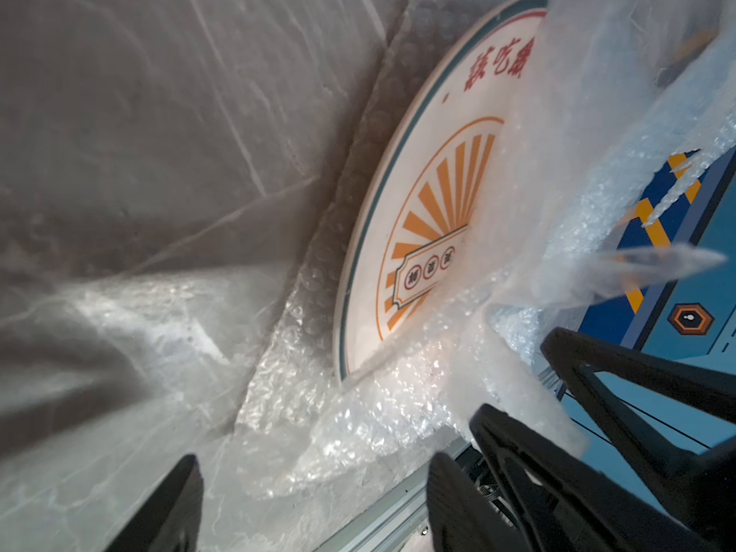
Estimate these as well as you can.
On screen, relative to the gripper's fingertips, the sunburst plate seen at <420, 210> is higher.
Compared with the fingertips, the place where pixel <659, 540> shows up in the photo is lower.
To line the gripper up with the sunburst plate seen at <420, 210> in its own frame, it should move 4 cm right and 4 cm up.
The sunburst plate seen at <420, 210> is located 10 cm from the end effector's fingertips.
